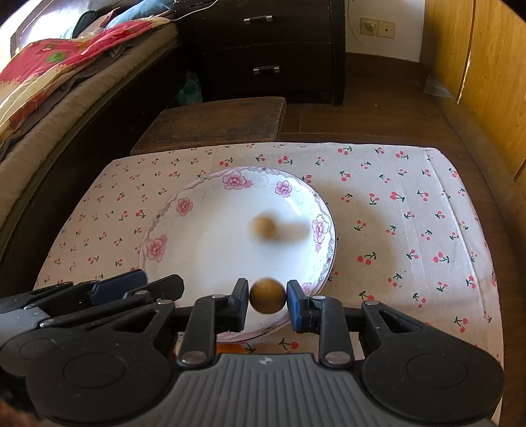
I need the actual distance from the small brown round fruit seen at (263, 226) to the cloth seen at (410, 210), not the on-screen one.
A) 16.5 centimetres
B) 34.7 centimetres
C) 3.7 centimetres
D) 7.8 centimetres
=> A
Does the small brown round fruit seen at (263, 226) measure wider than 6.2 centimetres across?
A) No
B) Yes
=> A
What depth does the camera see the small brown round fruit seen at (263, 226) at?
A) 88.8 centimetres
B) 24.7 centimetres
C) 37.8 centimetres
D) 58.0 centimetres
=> B
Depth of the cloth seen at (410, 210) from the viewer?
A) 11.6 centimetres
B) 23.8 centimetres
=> B
